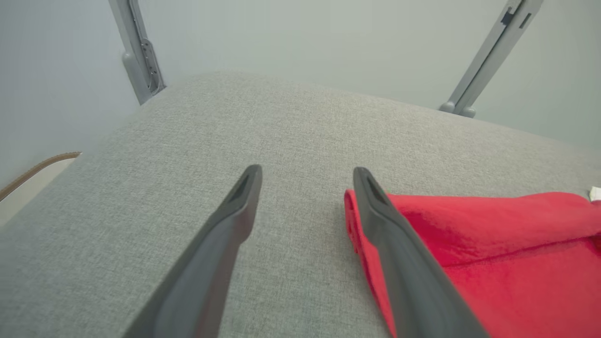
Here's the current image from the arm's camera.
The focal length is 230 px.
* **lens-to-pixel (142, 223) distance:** 17.3cm
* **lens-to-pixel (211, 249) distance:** 6.5cm
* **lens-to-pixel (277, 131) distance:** 26.2cm
